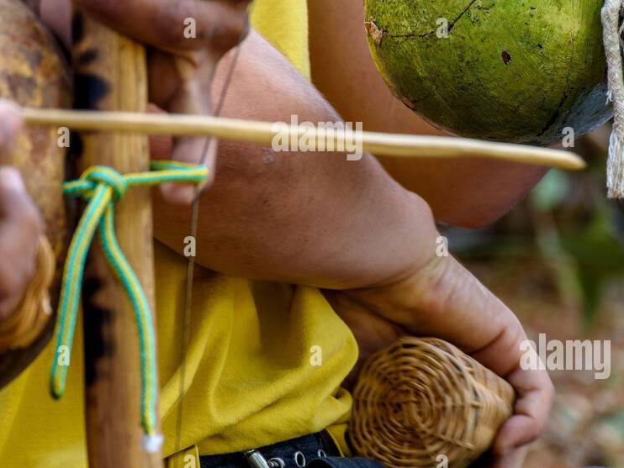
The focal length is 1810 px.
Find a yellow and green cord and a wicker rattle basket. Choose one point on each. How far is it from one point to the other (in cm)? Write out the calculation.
Yellow and green cord: pixel (73, 270), depth ≈ 60.9 cm
Wicker rattle basket: pixel (426, 409), depth ≈ 87.6 cm
Gap in the image plane ≈ 15.7 cm
Depth gap = 87.6 - 60.9 = 26.7 cm
Straight-line distance = √(gap in the image plane² + depth gap²) = √(15.7² + 26.7²) = 31.0 cm
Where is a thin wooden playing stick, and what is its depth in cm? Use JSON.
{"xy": [251, 132], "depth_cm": 60.1}
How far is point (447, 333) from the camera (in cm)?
92.6
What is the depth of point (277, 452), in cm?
83.0
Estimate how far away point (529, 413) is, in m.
0.931
